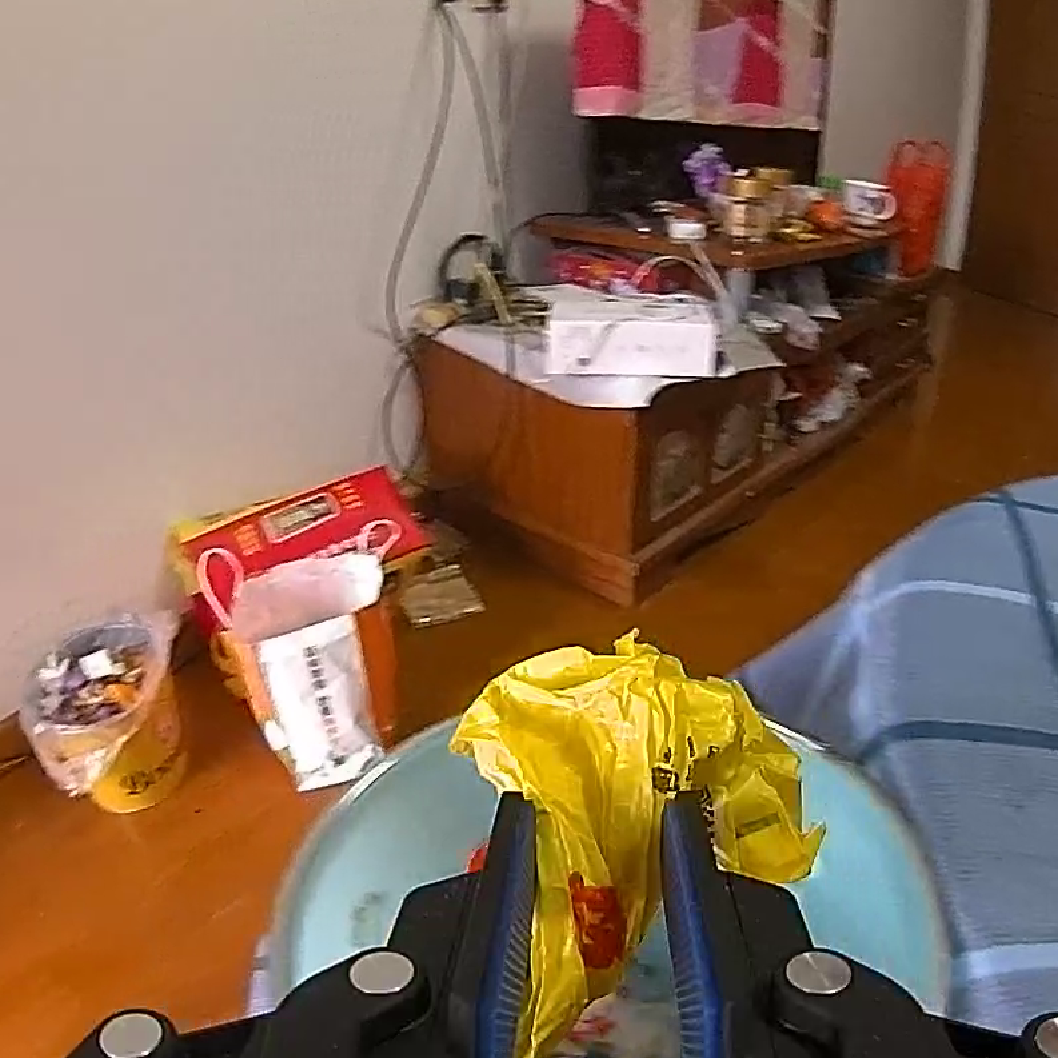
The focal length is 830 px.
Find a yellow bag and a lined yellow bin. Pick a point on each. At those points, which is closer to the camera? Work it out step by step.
Yellow bag: pixel (598, 735), depth ≈ 12.8 cm
Lined yellow bin: pixel (102, 710), depth ≈ 91.3 cm
Depths: 12.8 < 91.3
Closer to the camera: yellow bag
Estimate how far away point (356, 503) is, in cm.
116.4
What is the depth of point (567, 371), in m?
1.13
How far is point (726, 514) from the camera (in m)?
1.54
